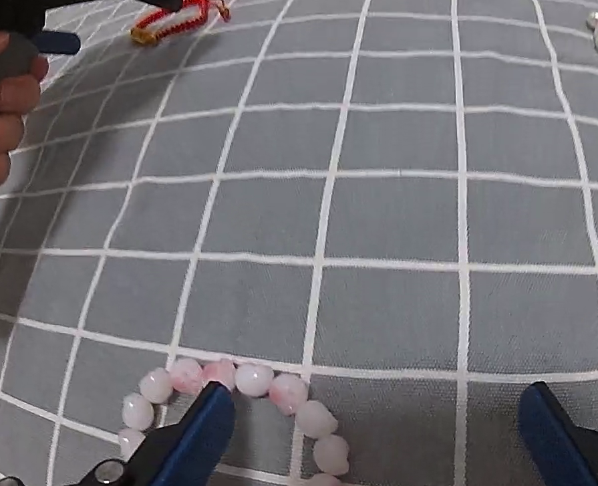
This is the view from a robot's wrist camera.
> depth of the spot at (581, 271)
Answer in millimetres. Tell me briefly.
Close to 115 millimeters.
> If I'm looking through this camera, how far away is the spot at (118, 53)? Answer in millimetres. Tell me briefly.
That's 256 millimeters.
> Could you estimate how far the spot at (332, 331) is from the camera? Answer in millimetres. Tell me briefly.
It's 130 millimeters away.
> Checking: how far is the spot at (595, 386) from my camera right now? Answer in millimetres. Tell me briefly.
Estimated at 97 millimeters.
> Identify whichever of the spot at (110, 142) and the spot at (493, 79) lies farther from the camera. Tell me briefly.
The spot at (110, 142) is further.
